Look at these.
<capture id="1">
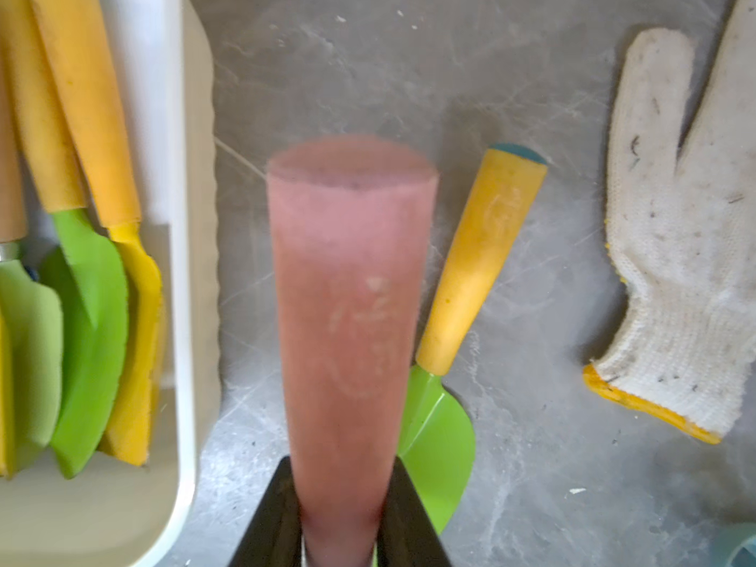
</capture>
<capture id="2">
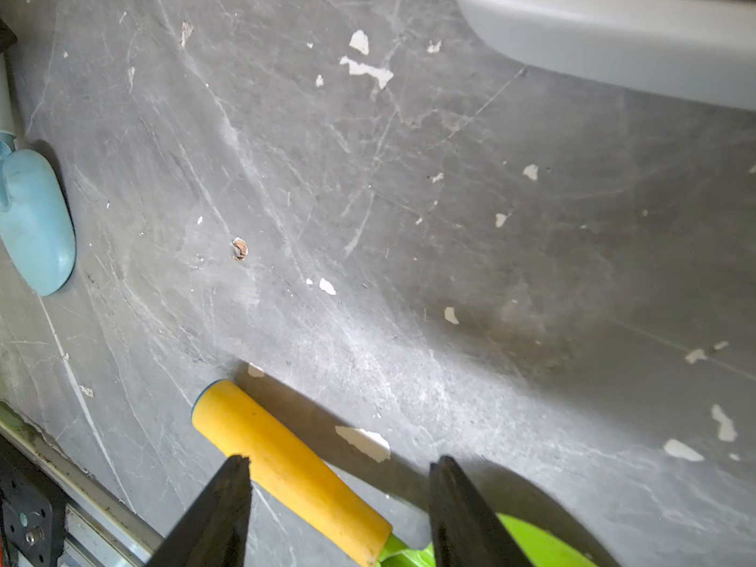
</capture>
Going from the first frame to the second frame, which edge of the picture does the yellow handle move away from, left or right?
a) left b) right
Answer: b
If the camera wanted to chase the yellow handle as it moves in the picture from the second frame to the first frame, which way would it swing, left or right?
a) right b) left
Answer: a
